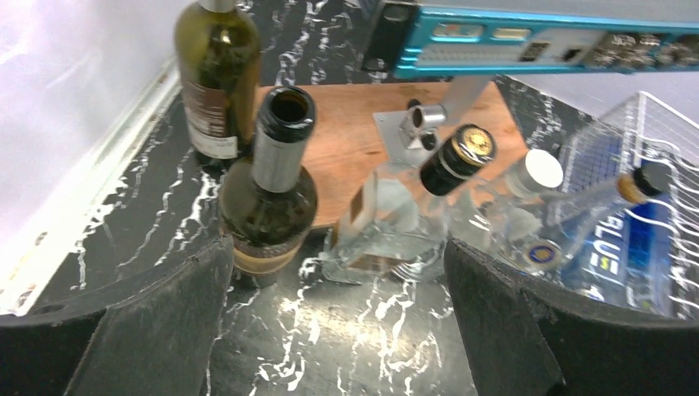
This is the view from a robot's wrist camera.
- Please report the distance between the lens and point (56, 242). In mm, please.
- 376 millimeters
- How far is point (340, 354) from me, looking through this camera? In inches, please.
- 16.1 inches
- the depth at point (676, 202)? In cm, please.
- 67.0 centimeters
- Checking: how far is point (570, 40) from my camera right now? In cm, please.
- 22.8 centimeters
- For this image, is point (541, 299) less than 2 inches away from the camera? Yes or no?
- No
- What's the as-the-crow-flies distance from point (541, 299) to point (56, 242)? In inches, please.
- 18.1 inches
